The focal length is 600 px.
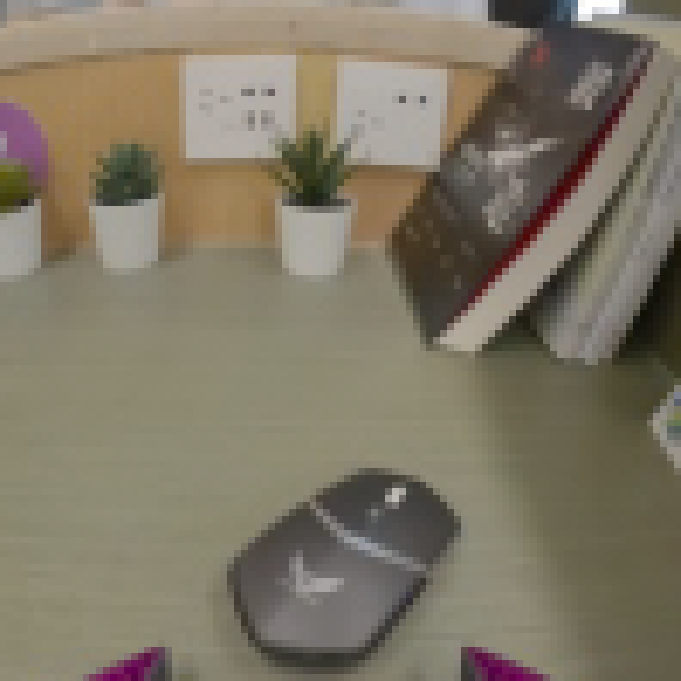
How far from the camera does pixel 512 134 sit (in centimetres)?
40.1

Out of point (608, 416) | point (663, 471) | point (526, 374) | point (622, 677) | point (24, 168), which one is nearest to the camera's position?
point (622, 677)

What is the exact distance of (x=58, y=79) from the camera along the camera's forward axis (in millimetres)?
426

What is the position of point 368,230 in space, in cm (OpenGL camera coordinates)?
(2.5, 9.7, -52.4)

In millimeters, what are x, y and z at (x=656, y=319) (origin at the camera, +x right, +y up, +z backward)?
(240, 23, -414)

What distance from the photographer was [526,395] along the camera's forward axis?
351mm

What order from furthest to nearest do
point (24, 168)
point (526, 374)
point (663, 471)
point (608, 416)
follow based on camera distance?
point (24, 168)
point (526, 374)
point (608, 416)
point (663, 471)

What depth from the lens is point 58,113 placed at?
0.44 m

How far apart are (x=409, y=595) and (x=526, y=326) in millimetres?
271

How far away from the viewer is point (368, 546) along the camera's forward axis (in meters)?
0.21

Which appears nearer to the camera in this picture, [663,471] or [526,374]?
[663,471]

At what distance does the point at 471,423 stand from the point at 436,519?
9.9cm

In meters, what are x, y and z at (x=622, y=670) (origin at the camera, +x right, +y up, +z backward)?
(0.116, -0.126, -0.194)

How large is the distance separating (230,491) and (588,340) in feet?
0.84

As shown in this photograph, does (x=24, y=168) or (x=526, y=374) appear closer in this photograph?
(x=526, y=374)

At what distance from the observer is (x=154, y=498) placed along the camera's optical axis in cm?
25.9

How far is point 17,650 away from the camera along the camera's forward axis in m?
0.18

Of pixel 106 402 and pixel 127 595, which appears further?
pixel 106 402

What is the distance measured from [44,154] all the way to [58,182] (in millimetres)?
28

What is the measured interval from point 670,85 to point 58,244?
496 mm

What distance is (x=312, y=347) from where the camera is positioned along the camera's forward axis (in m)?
0.38

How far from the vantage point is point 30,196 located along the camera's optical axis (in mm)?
440

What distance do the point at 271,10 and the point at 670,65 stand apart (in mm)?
292
